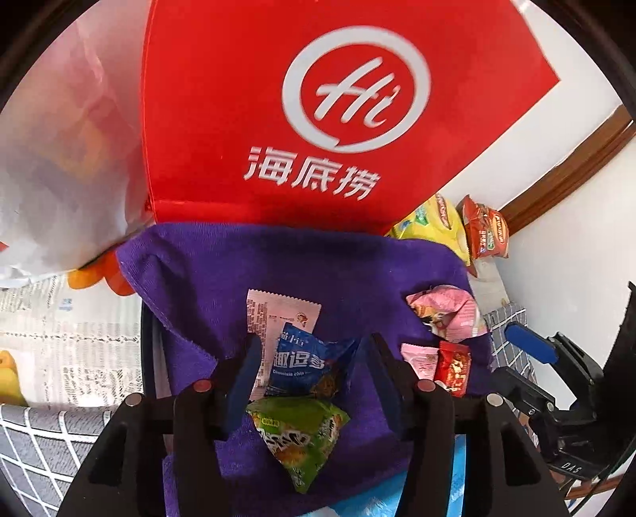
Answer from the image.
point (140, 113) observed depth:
0.079 meters
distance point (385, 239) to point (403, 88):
0.156 meters
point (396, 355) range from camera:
0.216 meters
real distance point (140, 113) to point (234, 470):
0.222 meters
